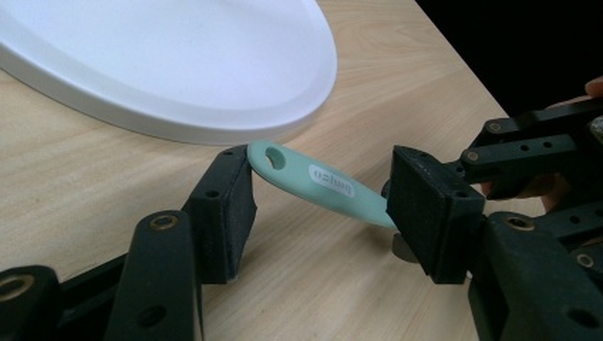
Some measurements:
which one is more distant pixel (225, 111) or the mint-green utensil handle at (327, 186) pixel (225, 111)
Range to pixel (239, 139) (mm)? 145 mm
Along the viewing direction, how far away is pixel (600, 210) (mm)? 122 mm
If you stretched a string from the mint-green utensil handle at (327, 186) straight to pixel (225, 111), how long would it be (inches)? 2.6 in
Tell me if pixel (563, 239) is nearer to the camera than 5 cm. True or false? false
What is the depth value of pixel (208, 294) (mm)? 110 mm
